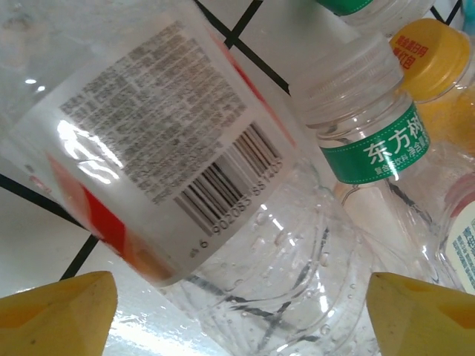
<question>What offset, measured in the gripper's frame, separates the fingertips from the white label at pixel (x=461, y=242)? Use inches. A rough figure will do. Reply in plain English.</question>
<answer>Expressed in the hand's own frame, the displacement to the white label at pixel (x=461, y=242) is 3 inches to the right, 0 inches up and 1 inch forward.</answer>
